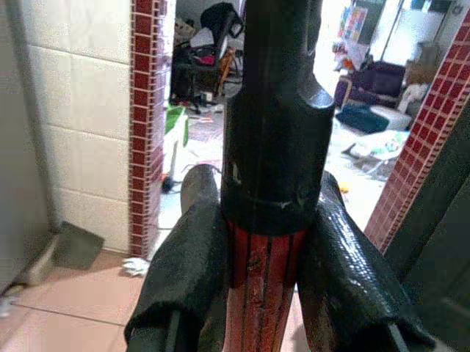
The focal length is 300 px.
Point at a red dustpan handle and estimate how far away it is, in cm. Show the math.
Location: (264, 293)
Edge pixels: (232, 287), (293, 291)
Apparent size = sqrt((293 - 232)^2 + (291 - 287)^2) = 61 px
Actual size ≈ 1.7 cm
Distance = focal length * actual size / apparent size = 300 * 1.7 / 61 = 8.4 cm
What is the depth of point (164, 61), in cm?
90.2
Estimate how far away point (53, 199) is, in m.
1.08
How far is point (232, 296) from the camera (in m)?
0.09
